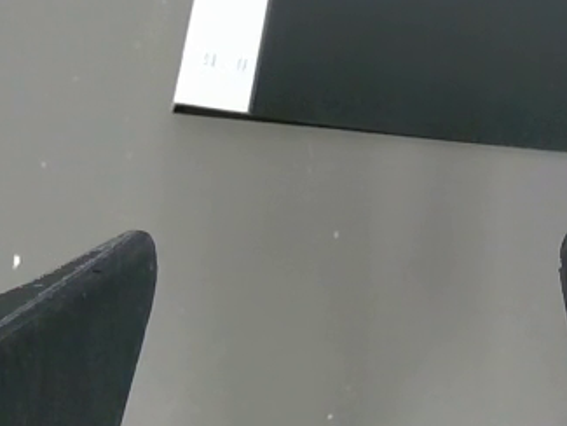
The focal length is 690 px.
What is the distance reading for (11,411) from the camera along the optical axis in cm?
9.7

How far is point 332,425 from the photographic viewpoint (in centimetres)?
32.0

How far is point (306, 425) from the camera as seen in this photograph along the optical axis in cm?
32.3

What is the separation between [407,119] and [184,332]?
0.149m

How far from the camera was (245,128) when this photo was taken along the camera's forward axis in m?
0.352

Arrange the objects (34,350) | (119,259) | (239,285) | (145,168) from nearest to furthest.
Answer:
(34,350), (119,259), (239,285), (145,168)

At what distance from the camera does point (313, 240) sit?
0.335m

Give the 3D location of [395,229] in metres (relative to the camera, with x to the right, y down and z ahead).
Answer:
(0.054, 0.008, 0.325)

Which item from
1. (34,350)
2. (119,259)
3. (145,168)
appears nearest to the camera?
(34,350)

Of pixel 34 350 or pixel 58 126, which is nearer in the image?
pixel 34 350

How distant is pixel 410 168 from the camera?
327 mm

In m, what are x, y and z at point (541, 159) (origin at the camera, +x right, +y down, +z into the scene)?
(0.122, -0.025, 0.312)

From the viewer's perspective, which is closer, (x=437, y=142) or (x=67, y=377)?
(x=67, y=377)

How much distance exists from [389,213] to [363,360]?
6.9 centimetres

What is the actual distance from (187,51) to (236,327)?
138 mm

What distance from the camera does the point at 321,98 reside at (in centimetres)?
33.4

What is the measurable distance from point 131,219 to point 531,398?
0.693 ft

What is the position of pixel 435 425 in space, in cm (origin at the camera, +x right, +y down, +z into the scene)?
(6.8, 9.5, 30.8)

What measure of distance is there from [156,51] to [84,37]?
0.044m

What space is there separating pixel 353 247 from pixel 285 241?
0.034 metres

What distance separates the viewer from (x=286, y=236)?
33.8cm

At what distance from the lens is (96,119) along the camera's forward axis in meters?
0.374

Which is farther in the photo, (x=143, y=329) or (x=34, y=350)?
(x=143, y=329)
